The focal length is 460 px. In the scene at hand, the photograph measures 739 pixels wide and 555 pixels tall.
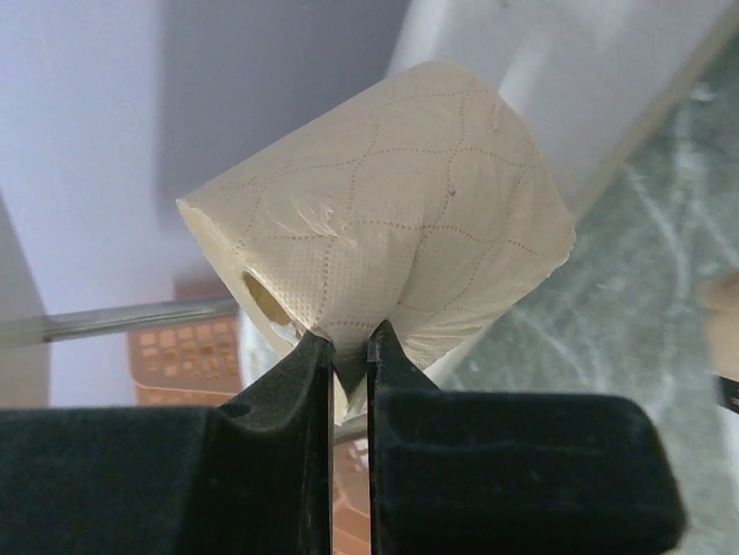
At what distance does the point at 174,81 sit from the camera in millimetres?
400

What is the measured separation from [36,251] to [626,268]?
544mm

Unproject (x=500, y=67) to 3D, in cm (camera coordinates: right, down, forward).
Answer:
(6.8, -11.4, 24.9)

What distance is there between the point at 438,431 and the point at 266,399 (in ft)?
0.143

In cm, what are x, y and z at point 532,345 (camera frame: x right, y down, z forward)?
(11.5, 5.3, 33.8)

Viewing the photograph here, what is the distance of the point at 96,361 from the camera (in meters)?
0.636

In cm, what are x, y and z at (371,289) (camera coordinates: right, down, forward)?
(-0.2, 0.4, 13.0)

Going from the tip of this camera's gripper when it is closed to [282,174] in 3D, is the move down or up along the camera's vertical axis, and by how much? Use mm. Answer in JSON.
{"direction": "up", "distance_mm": 49}

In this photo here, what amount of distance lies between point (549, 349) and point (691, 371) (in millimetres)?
96

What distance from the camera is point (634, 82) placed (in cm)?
18.7

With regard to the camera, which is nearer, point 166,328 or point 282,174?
point 282,174

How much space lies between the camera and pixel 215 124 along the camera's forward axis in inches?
17.59

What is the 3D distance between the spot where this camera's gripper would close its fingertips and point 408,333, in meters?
0.014

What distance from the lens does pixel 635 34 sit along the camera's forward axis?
18.4cm

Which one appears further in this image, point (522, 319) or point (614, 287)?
point (522, 319)

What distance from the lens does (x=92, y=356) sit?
2.049 feet

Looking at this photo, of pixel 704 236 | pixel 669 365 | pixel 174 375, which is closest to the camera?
pixel 704 236

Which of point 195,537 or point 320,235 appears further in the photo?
point 320,235

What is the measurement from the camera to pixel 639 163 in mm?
253

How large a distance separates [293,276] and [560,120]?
0.164 metres

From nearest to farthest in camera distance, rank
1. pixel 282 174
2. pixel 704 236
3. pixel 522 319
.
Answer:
pixel 282 174, pixel 704 236, pixel 522 319

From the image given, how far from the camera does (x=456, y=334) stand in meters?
0.167

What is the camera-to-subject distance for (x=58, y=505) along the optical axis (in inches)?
1.17

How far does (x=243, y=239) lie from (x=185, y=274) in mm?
493

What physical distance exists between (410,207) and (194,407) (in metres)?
0.110

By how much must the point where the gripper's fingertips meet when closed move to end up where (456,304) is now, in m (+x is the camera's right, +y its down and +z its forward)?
(0.030, -0.006, 0.009)

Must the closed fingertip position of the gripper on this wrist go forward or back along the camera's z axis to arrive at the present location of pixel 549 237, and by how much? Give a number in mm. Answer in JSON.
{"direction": "forward", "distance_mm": 21}
